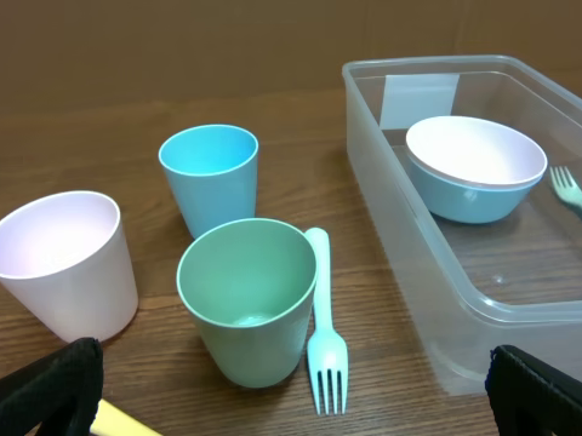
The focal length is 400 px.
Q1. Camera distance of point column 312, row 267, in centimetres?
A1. 21.5cm.

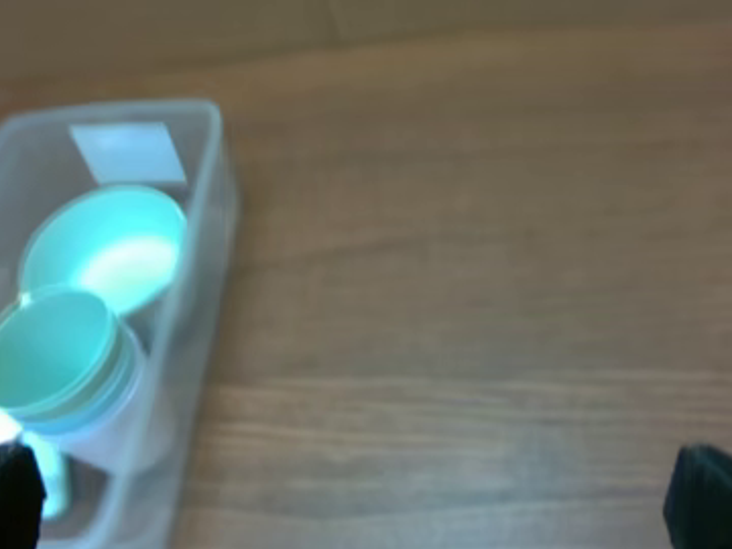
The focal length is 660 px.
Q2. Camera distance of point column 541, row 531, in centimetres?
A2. 38.0cm.

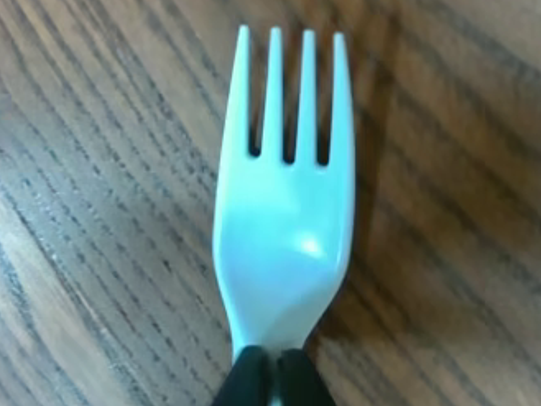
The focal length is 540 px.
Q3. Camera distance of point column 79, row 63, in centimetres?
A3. 10.0cm.

